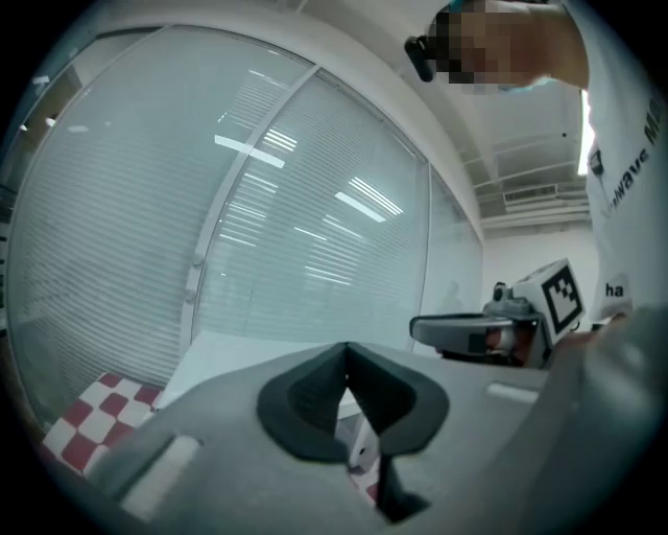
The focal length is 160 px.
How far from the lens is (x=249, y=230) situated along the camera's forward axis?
455 millimetres

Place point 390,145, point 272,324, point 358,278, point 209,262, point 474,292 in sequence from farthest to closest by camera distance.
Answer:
point 474,292 → point 390,145 → point 358,278 → point 272,324 → point 209,262

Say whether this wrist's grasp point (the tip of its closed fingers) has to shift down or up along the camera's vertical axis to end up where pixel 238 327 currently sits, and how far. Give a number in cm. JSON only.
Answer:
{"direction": "down", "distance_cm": 13.4}

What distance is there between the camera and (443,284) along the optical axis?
3.972 feet

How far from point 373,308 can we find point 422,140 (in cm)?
163.1

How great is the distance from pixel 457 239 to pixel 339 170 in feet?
5.158

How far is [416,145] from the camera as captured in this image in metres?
1.086

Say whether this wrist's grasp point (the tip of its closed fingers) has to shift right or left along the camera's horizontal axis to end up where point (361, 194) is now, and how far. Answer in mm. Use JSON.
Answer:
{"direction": "right", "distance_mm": 115}

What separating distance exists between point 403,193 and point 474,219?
211.5cm

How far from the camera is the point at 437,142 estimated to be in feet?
4.603

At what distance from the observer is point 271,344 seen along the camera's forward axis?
1.558 feet

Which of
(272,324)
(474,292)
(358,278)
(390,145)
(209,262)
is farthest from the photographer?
(474,292)

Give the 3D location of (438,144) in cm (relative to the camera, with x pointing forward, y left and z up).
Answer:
(141.1, -123.5, 147.3)

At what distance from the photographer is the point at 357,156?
720 mm

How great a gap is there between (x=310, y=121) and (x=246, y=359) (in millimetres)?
999

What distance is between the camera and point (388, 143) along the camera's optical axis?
887 millimetres

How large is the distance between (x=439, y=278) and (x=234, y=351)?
1418 millimetres

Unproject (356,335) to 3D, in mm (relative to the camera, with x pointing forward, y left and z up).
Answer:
(679, -92, -315)

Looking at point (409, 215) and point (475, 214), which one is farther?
point (475, 214)

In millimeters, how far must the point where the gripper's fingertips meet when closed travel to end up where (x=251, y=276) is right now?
440

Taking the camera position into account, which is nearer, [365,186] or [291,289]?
[291,289]

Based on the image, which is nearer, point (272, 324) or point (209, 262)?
point (209, 262)

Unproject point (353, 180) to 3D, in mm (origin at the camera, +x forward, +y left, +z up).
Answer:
(696, -82, 415)

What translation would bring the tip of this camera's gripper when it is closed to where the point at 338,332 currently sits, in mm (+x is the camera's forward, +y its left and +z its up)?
(518, -2, -222)

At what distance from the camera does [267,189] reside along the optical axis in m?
0.483

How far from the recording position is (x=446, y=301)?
125.7 centimetres

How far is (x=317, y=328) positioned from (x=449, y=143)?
9.539ft
